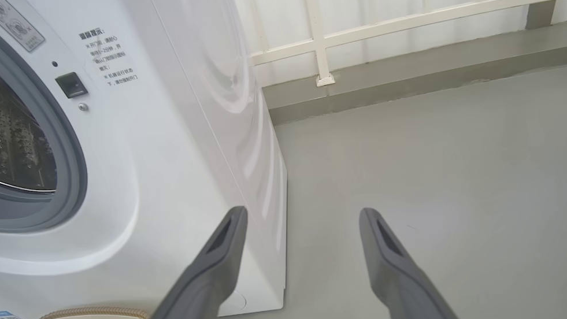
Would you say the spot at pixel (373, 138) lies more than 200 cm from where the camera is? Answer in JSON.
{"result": false}
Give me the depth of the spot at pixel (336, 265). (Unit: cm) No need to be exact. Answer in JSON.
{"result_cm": 55}
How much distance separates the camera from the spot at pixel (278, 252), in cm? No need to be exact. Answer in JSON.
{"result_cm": 54}
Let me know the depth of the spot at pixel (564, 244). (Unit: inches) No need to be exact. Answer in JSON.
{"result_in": 18}
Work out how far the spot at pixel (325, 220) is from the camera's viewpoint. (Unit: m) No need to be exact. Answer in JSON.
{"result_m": 0.65}
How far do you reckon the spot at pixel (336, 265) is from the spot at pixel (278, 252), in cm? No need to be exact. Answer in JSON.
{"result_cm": 12}
